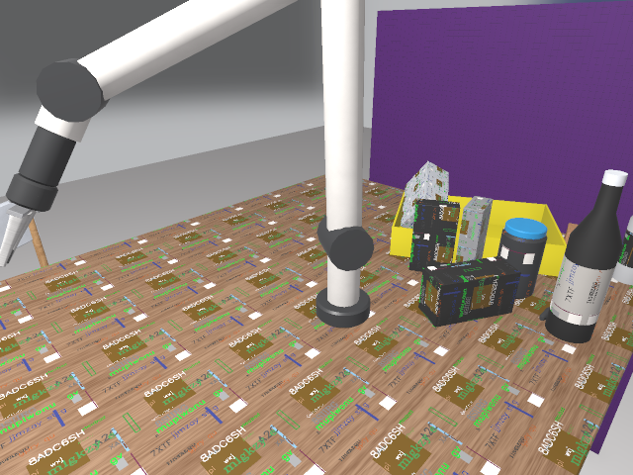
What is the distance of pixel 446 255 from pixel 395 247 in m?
0.139

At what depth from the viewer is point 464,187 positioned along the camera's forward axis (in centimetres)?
158.5

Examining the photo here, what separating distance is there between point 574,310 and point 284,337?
505 millimetres

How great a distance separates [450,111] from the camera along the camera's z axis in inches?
60.17

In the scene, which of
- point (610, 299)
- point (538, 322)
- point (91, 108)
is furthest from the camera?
point (610, 299)

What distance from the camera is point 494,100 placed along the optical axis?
141.2 centimetres

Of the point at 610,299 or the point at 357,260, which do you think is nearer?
the point at 357,260

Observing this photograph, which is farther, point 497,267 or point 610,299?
point 610,299

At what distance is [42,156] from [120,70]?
16.7 centimetres

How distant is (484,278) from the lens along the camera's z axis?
2.559 ft

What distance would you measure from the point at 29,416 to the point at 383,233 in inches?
33.79

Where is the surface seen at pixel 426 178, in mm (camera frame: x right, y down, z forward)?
(264, -141, 1022)

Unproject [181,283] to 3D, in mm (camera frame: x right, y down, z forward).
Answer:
(-298, 102, 945)

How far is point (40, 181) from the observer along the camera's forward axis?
0.617m

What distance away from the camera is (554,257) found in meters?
0.946

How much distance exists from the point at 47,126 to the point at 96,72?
0.336 ft

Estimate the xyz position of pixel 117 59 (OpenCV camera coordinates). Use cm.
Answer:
(-27.5, -24.5, 59.0)

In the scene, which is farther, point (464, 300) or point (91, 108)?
point (464, 300)

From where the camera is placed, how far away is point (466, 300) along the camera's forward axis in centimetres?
79.1

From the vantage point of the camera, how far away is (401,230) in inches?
40.29

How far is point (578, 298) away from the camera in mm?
723

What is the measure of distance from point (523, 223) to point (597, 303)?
20.3 centimetres

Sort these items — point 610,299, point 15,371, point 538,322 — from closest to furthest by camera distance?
point 15,371 → point 538,322 → point 610,299
